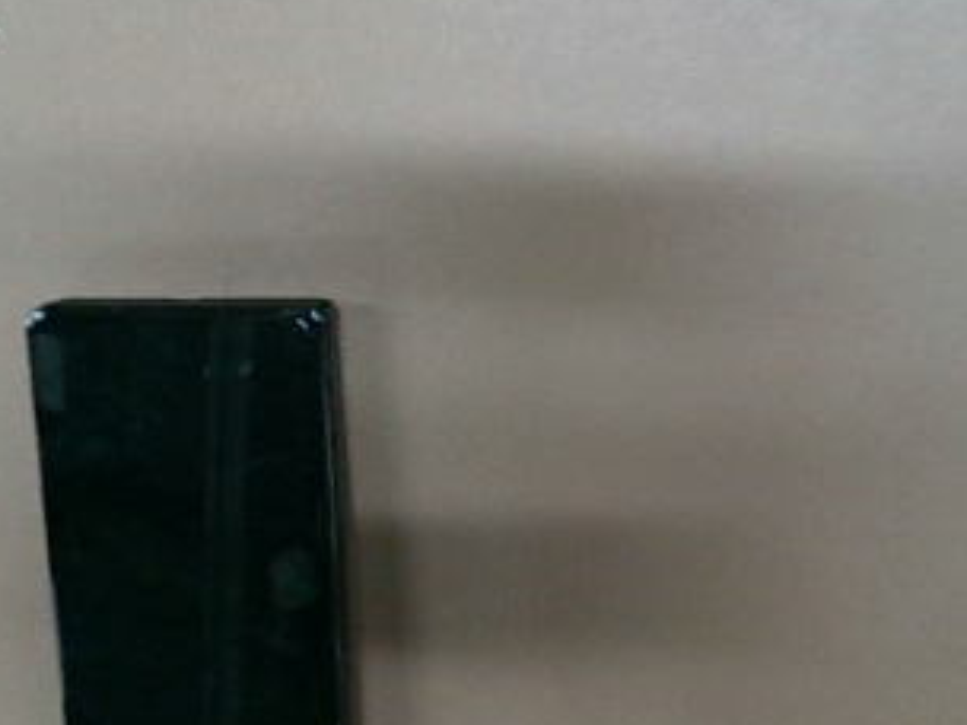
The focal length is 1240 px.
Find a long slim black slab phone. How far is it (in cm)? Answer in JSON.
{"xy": [189, 418], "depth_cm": 28.0}
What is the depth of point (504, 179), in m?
0.27
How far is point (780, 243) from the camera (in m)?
0.26
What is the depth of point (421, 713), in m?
0.30
